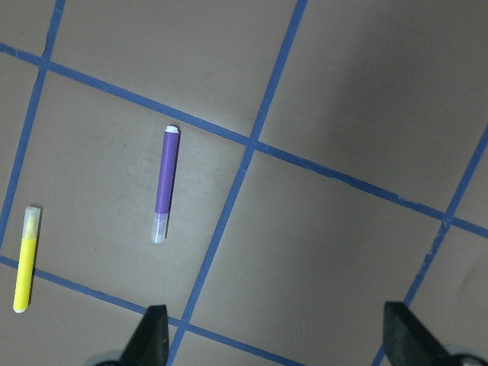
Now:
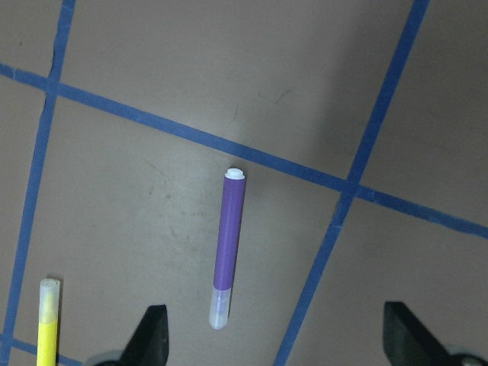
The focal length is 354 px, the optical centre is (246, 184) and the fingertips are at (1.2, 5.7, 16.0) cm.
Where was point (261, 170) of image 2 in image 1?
[191, 128]
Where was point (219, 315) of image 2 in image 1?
[158, 233]
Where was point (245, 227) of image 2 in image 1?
[180, 170]
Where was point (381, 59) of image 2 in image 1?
[271, 55]
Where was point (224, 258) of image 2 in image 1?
[163, 189]
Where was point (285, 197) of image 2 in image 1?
[207, 148]
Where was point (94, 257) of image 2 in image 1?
[68, 190]
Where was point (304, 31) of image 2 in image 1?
[220, 34]
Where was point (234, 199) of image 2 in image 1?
[170, 146]
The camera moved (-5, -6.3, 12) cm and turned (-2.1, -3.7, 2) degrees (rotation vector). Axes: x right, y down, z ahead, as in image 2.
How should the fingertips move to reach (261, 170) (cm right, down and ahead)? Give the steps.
In image 1: (191, 128)
Lens distortion: small
Corrected for the turn = (191, 128) rotated by (2.1, 3.7, -2) degrees = (212, 117)
Disparity in y = 117 - 170 = -53 px
Pixels from centre = 117 - 184 = -67 px
Depth = (focal length * move down - pixels from centre * move ahead) / disparity = (354 * (-6.3) - (-67) * 12) / (-53) = (-2230.2 - (-804)) / (-53) = -1426.2 / (-53) = 26.9 cm
Right of the camera = (x - centre x) * depth / focal length = (261 - 246) * 26.9 / 354 = 1.1 cm
Down from the camera = (y - centre y) * depth / focal length = (170 - 184) * 26.9 / 354 = -1.1 cm
Offset = (right, down, depth) - fingertips = (1.1, -1.1, 26.9) - (1.2, 5.7, 16.0) = (-0.1, -6.8, 10.9) cm
Between the fingers? no
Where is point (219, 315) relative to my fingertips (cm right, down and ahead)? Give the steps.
In image 1: (158, 233)
Lens distortion: small
Corrected for the turn = (158, 233) rotated by (2.1, 3.7, -2) degrees = (184, 222)
Disparity in y = 222 - 315 = -93 px
Pixels from centre = 222 - 184 = 38 px
Depth = (focal length * move down - pixels from centre * move ahead) / disparity = (354 * (-6.3) - 38 * 12) / (-93) = (-2230.2 - 456) / (-93) = -2686.2 / (-93) = 28.9 cm
Right of the camera = (x - centre x) * depth / focal length = (219 - 246) * 28.9 / 354 = -2.2 cm
Down from the camera = (y - centre y) * depth / focal length = (315 - 184) * 28.9 / 354 = 10.7 cm
Offset = (right, down, depth) - fingertips = (-2.2, 10.7, 28.9) - (1.2, 5.7, 16.0) = (-3.4, 5.0, 12.9) cm
Between the fingers? no
